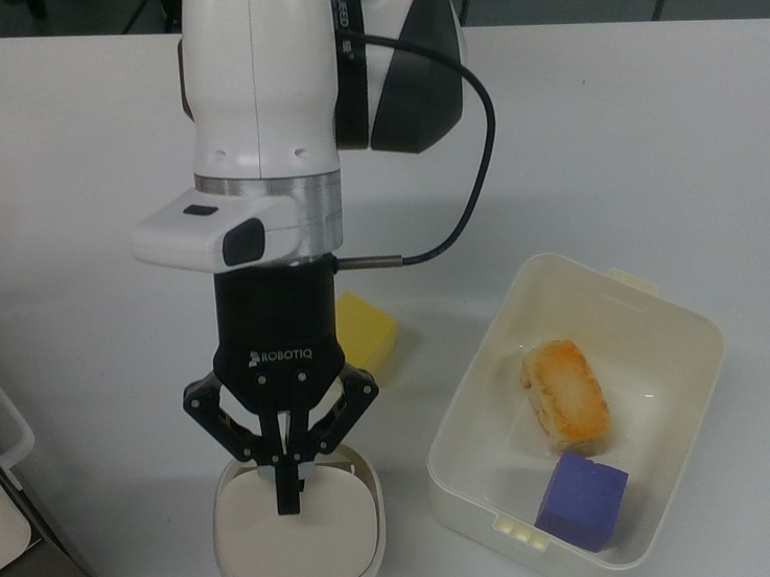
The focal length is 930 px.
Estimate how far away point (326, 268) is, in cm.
56.7
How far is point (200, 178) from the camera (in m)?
0.541
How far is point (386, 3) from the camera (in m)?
0.590
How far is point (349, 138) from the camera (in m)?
0.622
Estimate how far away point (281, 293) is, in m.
0.551
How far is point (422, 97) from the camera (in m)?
0.590
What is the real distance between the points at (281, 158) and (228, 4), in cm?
8.4
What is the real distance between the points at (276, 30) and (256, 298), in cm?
14.9
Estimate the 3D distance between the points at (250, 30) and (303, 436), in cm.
25.0
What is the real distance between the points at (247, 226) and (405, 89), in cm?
15.5
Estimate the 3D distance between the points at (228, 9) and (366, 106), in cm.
12.5
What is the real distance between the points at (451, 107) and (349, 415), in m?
0.213
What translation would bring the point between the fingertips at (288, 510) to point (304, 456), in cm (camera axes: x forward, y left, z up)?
-2.4, -1.3, 3.9
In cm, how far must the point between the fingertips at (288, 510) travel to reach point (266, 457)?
4.9
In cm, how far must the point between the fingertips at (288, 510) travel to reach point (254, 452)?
5.6
